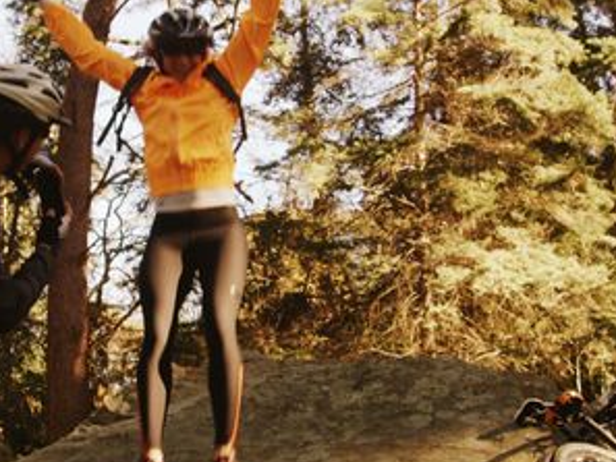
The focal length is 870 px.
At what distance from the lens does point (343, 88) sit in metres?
14.5

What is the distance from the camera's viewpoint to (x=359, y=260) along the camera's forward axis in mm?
13075

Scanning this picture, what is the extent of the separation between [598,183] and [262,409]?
11857mm

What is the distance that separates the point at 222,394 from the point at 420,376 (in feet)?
5.72

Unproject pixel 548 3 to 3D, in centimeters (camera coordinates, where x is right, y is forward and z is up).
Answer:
(395, 1462, 375)

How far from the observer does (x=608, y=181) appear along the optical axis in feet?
57.2

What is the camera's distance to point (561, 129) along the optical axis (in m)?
13.8

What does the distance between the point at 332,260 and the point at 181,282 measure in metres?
8.92

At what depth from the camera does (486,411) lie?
16.3 feet

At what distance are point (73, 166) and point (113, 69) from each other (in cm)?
726

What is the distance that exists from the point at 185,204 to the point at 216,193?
0.16 metres

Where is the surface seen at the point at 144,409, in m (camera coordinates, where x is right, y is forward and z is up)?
(-0.78, 4.06, -0.84)

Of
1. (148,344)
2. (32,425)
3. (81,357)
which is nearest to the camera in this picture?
(148,344)

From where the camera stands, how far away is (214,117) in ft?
14.0

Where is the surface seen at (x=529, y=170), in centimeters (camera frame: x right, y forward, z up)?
(332, 1325, 90)

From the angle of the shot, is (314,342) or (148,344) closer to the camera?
(148,344)

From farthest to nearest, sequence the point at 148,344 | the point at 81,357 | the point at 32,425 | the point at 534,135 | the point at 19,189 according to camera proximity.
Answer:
the point at 32,425
the point at 534,135
the point at 81,357
the point at 148,344
the point at 19,189

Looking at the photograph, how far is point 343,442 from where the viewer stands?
4.79m

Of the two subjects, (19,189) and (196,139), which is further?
(196,139)

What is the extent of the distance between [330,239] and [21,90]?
10.2 m

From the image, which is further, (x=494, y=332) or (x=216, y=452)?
(x=494, y=332)

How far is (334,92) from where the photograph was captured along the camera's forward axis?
14.5 meters

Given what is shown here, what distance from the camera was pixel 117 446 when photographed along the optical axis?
515cm
